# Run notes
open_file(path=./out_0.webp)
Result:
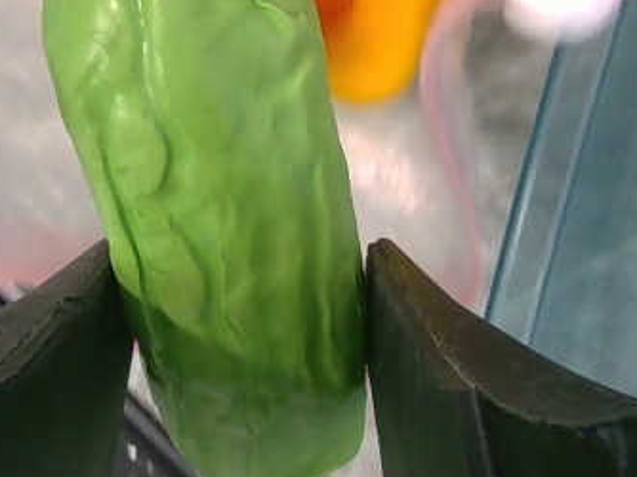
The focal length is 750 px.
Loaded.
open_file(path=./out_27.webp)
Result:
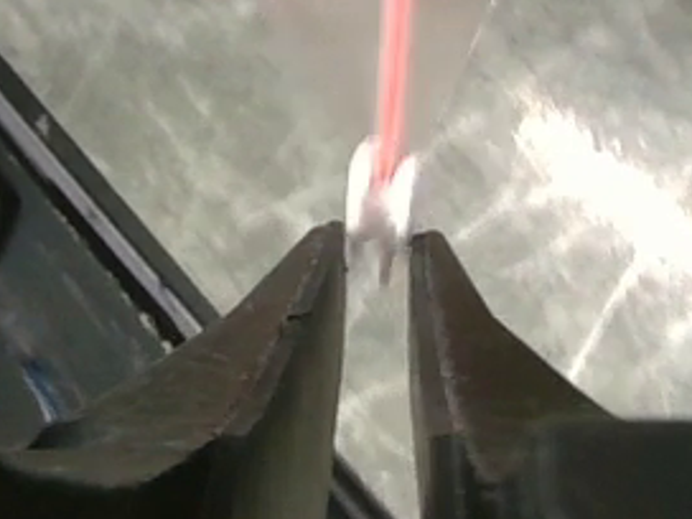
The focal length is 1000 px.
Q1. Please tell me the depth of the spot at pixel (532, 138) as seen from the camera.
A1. 27.6cm

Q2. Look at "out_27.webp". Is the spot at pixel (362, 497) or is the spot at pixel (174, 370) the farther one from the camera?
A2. The spot at pixel (362, 497)

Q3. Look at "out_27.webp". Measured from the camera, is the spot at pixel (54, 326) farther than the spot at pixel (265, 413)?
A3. Yes

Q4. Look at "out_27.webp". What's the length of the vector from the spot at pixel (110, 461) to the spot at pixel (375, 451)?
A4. 25.8cm

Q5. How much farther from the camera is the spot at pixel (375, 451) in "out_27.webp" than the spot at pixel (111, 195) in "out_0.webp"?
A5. 21.4cm

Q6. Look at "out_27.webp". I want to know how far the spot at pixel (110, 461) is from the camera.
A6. 6.9cm

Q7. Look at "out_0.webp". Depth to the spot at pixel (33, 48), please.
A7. 36.6cm

